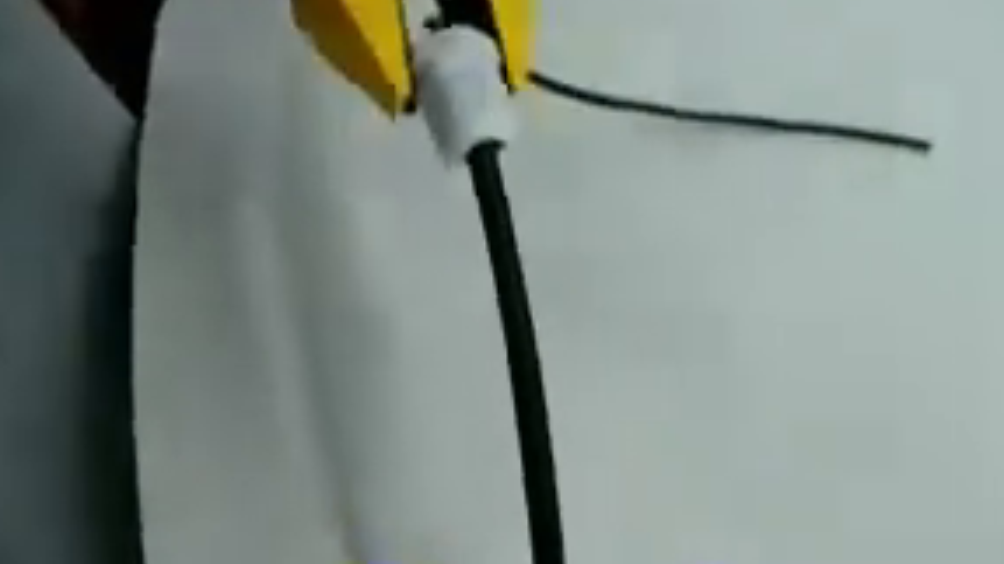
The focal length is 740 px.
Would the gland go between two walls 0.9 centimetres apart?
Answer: No.
